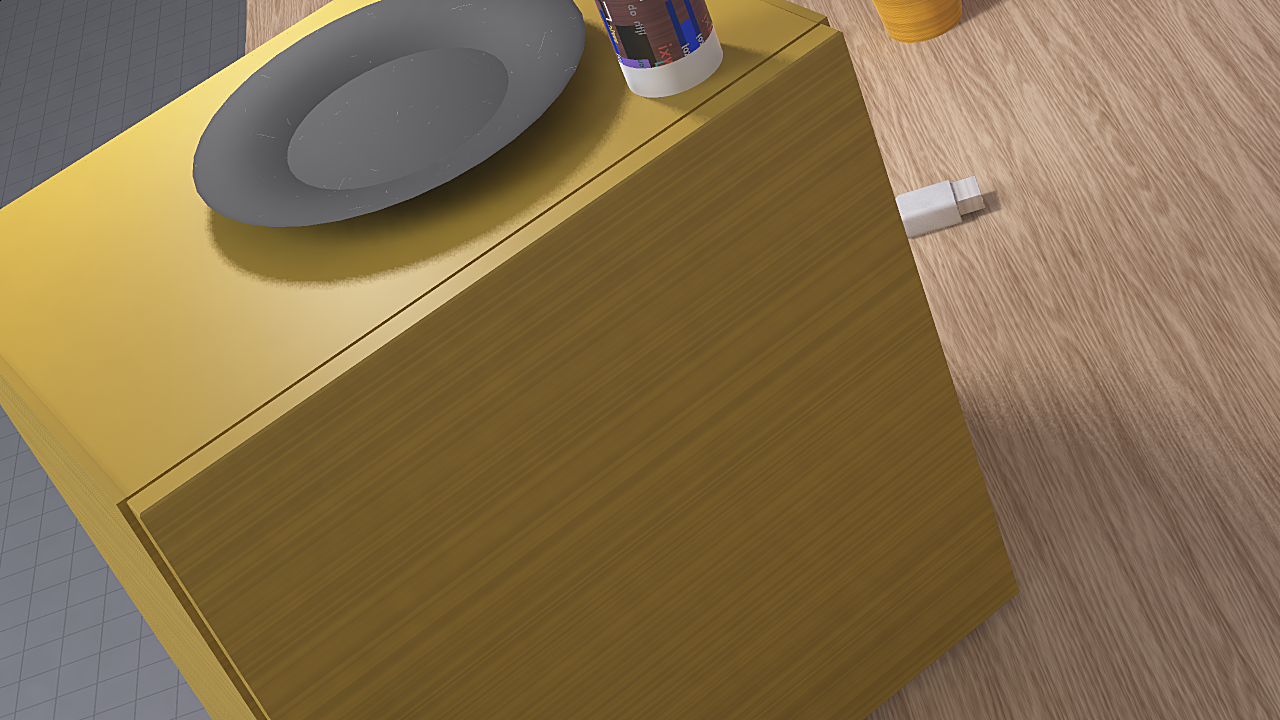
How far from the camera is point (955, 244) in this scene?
4.451 feet

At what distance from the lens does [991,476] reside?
1.186 m

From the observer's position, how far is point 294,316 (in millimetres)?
876

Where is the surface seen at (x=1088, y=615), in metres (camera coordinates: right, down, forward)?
(0.226, 0.129, 1.087)

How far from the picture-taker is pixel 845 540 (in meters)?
1.023

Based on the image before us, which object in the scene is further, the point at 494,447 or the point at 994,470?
the point at 994,470

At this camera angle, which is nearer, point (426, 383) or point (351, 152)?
point (426, 383)

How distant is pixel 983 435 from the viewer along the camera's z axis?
121.4 centimetres

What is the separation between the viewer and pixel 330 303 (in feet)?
2.868

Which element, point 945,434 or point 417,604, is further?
point 945,434

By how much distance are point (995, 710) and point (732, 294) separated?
0.275 meters

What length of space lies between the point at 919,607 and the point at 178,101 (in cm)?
44.2

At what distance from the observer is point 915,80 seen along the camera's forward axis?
4.972ft

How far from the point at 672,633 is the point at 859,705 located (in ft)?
0.457

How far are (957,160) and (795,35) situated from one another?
0.529 m

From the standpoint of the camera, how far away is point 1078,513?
1.143 metres

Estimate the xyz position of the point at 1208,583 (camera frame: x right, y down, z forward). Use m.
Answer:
(0.283, 0.111, 1.077)
